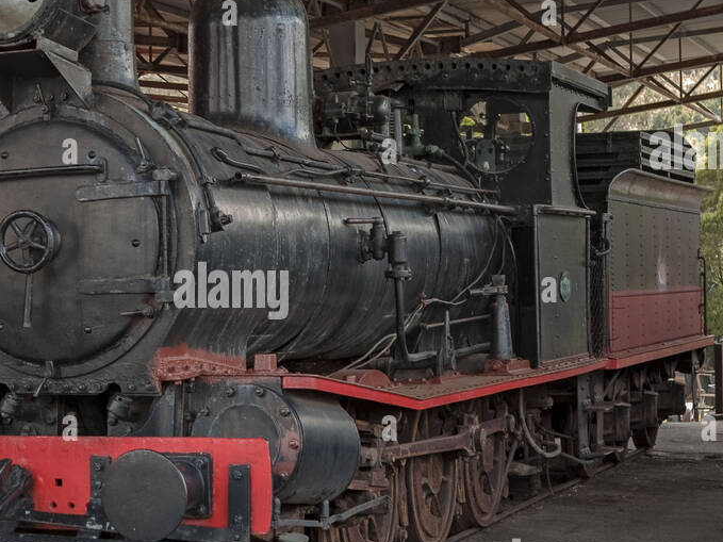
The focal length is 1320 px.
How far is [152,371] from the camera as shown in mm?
5581

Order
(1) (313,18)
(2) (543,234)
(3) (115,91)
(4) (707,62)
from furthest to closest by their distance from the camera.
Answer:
(4) (707,62), (1) (313,18), (2) (543,234), (3) (115,91)

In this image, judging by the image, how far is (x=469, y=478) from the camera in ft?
28.3

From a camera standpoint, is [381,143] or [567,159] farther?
[567,159]

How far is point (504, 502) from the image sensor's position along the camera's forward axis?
32.7 feet

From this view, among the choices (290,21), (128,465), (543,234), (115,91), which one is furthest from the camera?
(543,234)

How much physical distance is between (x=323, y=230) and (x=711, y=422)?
369 inches

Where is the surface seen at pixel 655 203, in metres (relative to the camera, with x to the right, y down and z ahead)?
(2.60, -0.59, 12.10)

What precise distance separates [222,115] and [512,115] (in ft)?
10.6

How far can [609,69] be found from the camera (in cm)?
2446

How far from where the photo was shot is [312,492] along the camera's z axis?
5.70 metres

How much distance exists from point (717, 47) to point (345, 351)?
55.6 feet

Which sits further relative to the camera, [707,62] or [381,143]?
[707,62]

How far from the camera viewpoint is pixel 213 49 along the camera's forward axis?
23.1ft

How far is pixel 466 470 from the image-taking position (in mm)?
8584

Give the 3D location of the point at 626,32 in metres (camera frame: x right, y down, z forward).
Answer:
(3.58, -3.24, 18.64)

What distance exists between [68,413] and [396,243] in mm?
2070

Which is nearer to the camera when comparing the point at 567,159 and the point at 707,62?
the point at 567,159

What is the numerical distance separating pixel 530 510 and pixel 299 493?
4.47m

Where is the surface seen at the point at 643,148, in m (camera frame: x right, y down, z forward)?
(2.39, -1.03, 11.60)

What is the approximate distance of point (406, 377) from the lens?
7772 millimetres

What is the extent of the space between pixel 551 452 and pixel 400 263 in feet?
10.4

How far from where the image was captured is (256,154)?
6265mm
